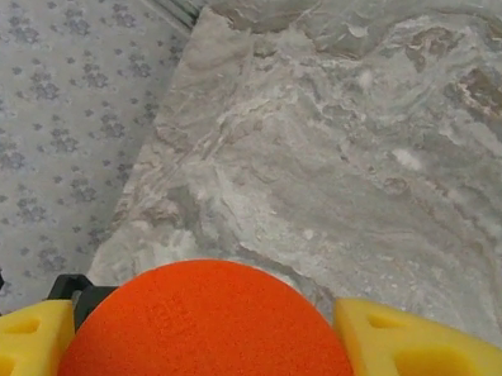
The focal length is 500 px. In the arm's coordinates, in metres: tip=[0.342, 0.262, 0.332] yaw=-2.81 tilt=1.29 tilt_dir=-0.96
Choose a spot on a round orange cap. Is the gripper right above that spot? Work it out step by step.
Round orange cap: pixel (204, 353)
Going straight down, the gripper lands at: (201, 327)
Error right in the image ≈ 0.009 m
Error up in the image ≈ -0.010 m
Image right, in the arm's axes = (cos(yaw), sin(yaw)) = (cos(-2.81), sin(-2.81)) = (-0.946, -0.326)
Image up, in the arm's axes = (-sin(yaw), cos(yaw)) = (0.326, -0.946)
Move = error right × image right + error up × image up = 0.009 × (-0.946, -0.326) + (-0.010) × (0.326, -0.946) = (-0.012, 0.007) m
New position = tip + move = (0.342, 0.262) + (-0.012, 0.007) = (0.330, 0.269) m
Length of the move = √((-0.012)² + 0.007²) = 0.014 m
Lined up (within 0.02 m)? 0.014 < 0.02, so yes
